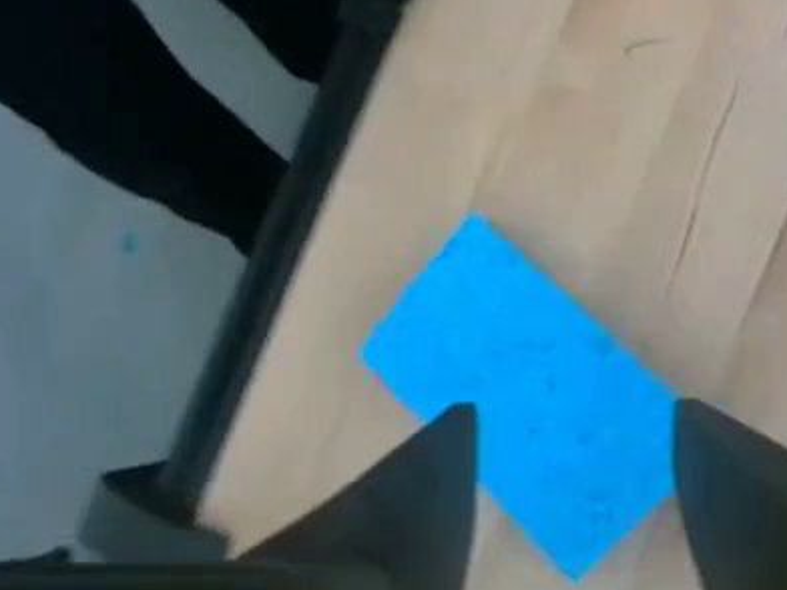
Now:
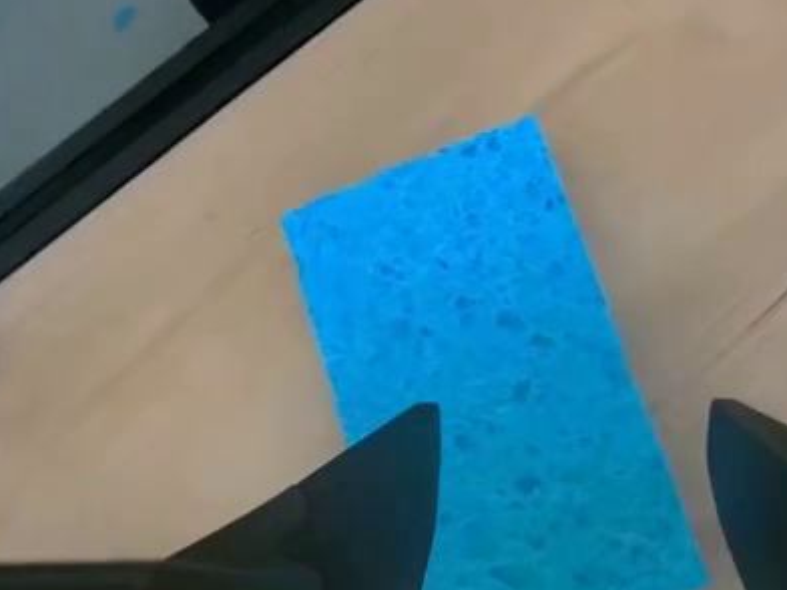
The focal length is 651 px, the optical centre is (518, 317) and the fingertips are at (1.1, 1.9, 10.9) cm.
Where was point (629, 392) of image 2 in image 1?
[621, 353]
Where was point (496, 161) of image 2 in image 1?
[464, 252]
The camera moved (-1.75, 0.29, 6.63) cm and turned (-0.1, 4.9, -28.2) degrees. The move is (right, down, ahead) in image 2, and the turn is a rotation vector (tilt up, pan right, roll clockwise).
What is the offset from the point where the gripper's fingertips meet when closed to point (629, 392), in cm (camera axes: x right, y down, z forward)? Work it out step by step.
Match in image 1: (621, 353)
Lens distortion: small
With the camera's turn undone = (621, 353) rotated by (0.1, -4.9, 28.2) degrees = (538, 382)
Parallax in x = 538 - 629 = -91 px
Pixels from centre = 538 - 518 = 20 px
Depth = (focal length × move right - pixels from centre × move ahead) / parallax = (651 × (-1.75) - 20 × 6.63) / (-91) = (-1139.25 - 132.6) / (-91) = -1271.85 / (-91) = 14.0 cm
Right of the camera = (x - centre x) × depth / focal length = (629 - 518) × 14.0 / 651 = 2.4 cm
Down from the camera = (y - centre y) × depth / focal length = (392 - 317) × 14.0 / 651 = 1.6 cm
From the fingertips = (right, down, depth) - fingertips = (2.4, 1.6, 14.0) - (1.1, 1.9, 10.9) = (1.3, -0.3, 3.1) cm
Is that point where the fingertips would close? no
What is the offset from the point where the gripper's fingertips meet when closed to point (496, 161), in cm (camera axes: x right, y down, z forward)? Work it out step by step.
Match in image 1: (464, 252)
Lens distortion: small
With the camera's turn undone = (464, 252) rotated by (0.1, -4.9, 28.2) degrees = (448, 219)
Parallax in y = 219 - 161 = 58 px
Pixels from centre = 219 - 317 = -98 px
Depth = (focal length × move down - pixels from centre × move ahead) / parallax = (651 × 0.29 - (-98) × 6.63) / 58 = (188.79 - (-649.74)) / 58 = 838.53 / 58 = 14.5 cm
Right of the camera = (x - centre x) × depth / focal length = (496 - 518) × 14.5 / 651 = -0.5 cm
Down from the camera = (y - centre y) × depth / focal length = (161 - 317) × 14.5 / 651 = -3.5 cm
From the fingertips = (right, down, depth) - fingertips = (-0.5, -3.5, 14.5) - (1.1, 1.9, 10.9) = (-1.6, -5.4, 3.6) cm
Is that point where the fingertips would close? no
